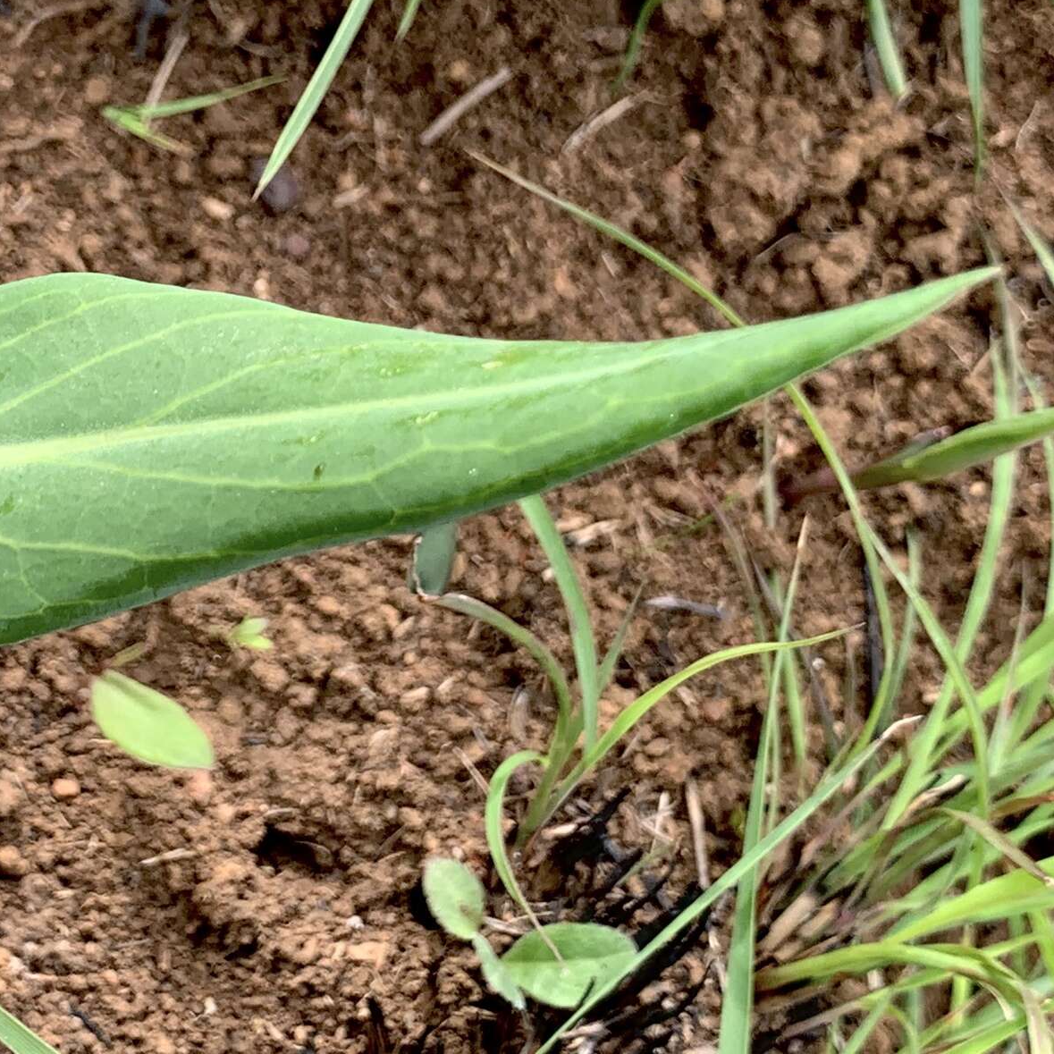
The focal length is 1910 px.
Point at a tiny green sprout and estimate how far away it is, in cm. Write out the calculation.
Position in the image: (147, 723)
Endpoints: (91, 687), (212, 763)
Size in pixels = sqrt((212 - 91)^2 + (763 - 687)^2) = 143 px
Real size: about 1.4 cm
Distance = focal length * real size / size in pixels = 1910 * 1.4 / 143 = 18.7 cm
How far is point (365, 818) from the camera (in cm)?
19.5
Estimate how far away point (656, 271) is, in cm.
22.0
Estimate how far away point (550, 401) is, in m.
0.116
